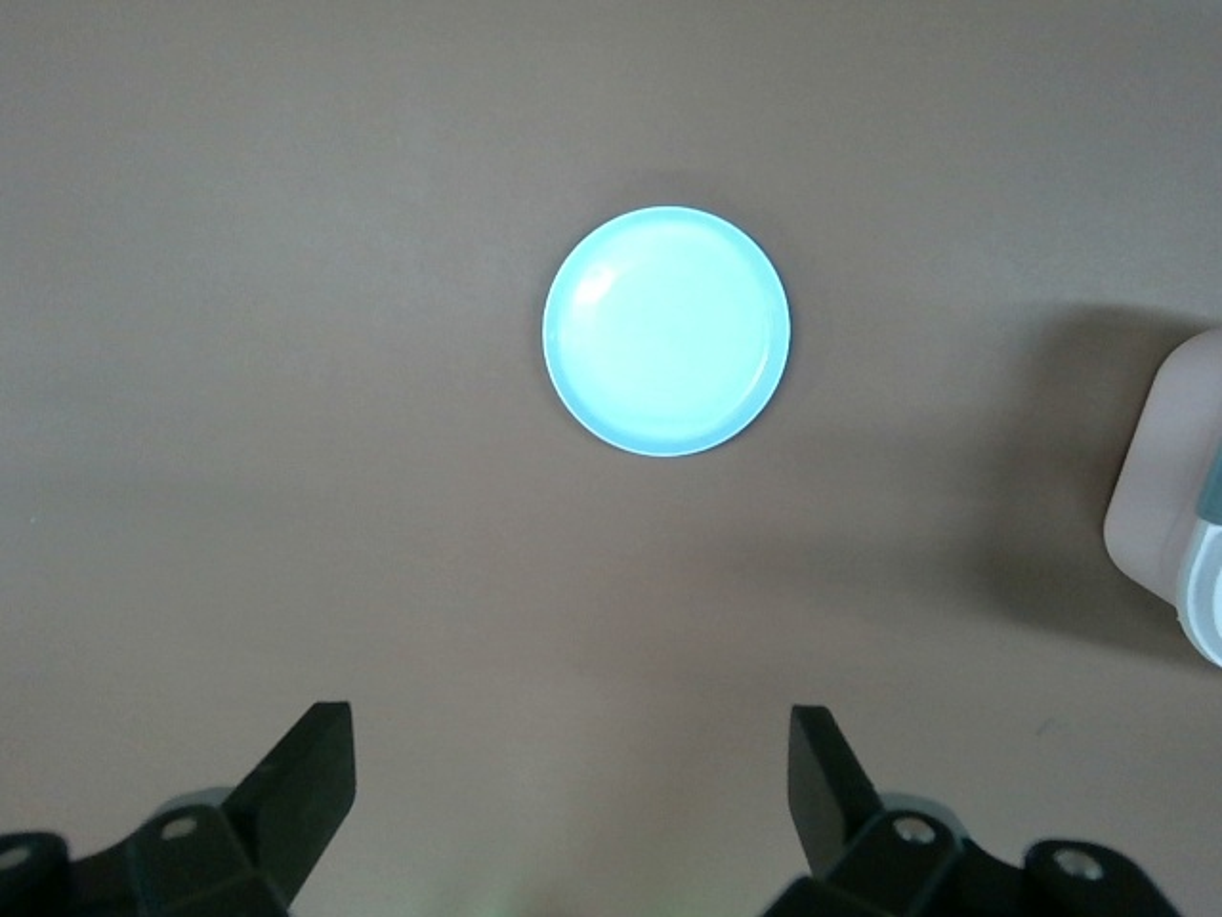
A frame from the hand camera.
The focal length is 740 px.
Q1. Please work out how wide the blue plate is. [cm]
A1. About 18.5cm across.

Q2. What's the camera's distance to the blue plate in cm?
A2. I'd say 56.5cm.

